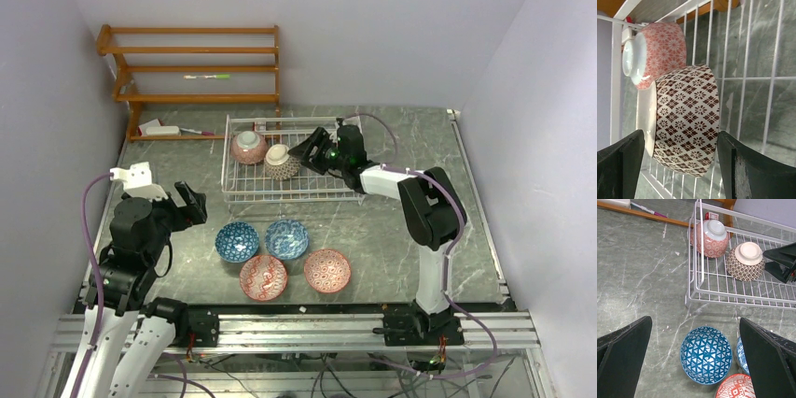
Question: Is the red-and-white flowered bowl located at column 658, row 52 still farther away than 20 cm along the line the tool tip is pointing?
Answer: no

Question: How far to the left or right of where the gripper is pointing is the red-and-white flowered bowl located at column 658, row 52 in cm? Tell me briefly.
Answer: 3.3 cm left.

